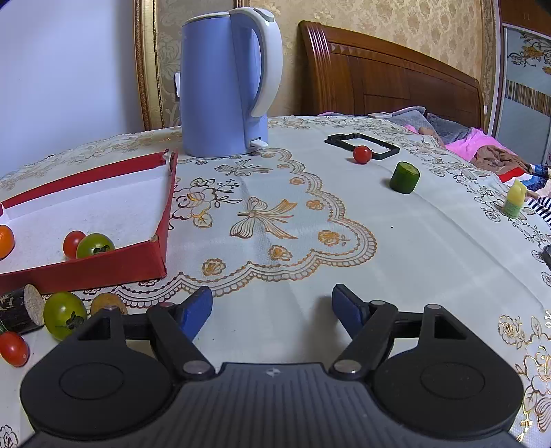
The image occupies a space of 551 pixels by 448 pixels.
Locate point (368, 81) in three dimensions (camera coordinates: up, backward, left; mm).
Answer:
(674, -966, -431)

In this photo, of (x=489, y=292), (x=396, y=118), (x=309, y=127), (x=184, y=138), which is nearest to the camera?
(x=489, y=292)

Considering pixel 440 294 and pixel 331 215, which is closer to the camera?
pixel 440 294

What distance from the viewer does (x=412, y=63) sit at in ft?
3.405

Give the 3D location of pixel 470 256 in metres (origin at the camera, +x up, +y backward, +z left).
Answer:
(-0.024, -0.188, -0.184)

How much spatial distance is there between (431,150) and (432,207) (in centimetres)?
27.1

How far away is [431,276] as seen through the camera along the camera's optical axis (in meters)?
0.172

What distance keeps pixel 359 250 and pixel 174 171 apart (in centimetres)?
19.7

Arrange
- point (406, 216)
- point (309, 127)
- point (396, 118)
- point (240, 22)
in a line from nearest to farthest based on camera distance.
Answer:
1. point (406, 216)
2. point (240, 22)
3. point (309, 127)
4. point (396, 118)

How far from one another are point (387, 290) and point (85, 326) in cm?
17.6

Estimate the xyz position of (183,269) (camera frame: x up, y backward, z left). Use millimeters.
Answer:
(-29, -185, 68)

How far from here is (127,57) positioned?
660 mm

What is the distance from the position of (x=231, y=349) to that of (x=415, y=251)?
0.167 metres

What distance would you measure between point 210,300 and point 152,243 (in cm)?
5.8

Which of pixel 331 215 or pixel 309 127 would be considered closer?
pixel 331 215

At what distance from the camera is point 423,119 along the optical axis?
3.426ft

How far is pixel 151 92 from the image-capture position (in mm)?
704

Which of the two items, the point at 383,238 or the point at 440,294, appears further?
the point at 383,238

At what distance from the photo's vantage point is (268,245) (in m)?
0.208

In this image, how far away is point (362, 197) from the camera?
272 millimetres

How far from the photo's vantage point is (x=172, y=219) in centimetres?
24.0

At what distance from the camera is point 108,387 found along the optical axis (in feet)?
0.138

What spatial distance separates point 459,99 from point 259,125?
177.8 centimetres
